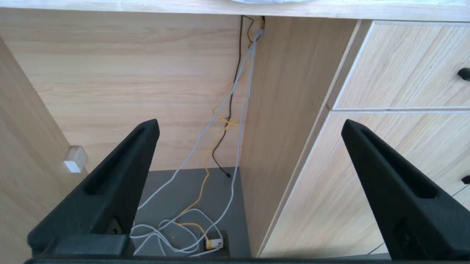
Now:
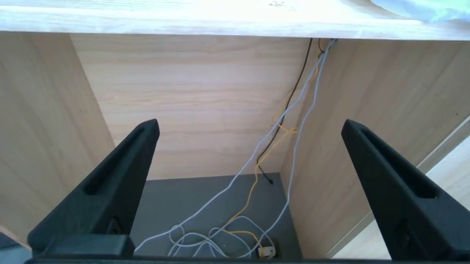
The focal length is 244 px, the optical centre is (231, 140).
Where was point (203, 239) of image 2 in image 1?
[152, 231]
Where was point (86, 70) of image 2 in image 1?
[18, 60]
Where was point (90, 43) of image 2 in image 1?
[16, 33]
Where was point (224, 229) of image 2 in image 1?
[174, 221]
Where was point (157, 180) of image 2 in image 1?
hidden
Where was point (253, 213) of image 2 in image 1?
[205, 205]
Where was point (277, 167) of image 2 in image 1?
[235, 161]
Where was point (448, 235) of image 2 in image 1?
on the gripper
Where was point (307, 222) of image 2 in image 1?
[252, 215]
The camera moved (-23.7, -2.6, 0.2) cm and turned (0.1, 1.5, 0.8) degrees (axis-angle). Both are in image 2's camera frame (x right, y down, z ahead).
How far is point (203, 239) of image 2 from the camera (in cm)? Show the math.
Same point in image 1: (152, 231)
Lens distortion: small
Without the rotation = (152, 231) rotated by (-0.1, -1.5, -0.8) degrees = (146, 233)
Shift in x = 146 - 203 = -57 px
Pixels from centre = 146 - 231 = -85 px
Depth = (focal length * move right - pixels from centre * move ahead) / shift = (244 * (-23.7) - (-85) * 0.2) / (-57) = (-5782.8 - (-17)) / (-57) = -5765.8 / (-57) = 101.2 cm
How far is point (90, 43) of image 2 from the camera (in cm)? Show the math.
Same point in image 1: (16, 33)
Lens distortion: small
Without the rotation = (16, 33) rotated by (-0.1, -1.5, -0.8) degrees = (3, 34)
Shift in x = 3 - 90 = -87 px
Pixels from centre = 3 - 231 = -228 px
Depth = (focal length * move right - pixels from centre * move ahead) / shift = (244 * (-23.7) - (-228) * 0.2) / (-87) = (-5782.8 - (-45.6)) / (-87) = -5737.2 / (-87) = 65.9 cm
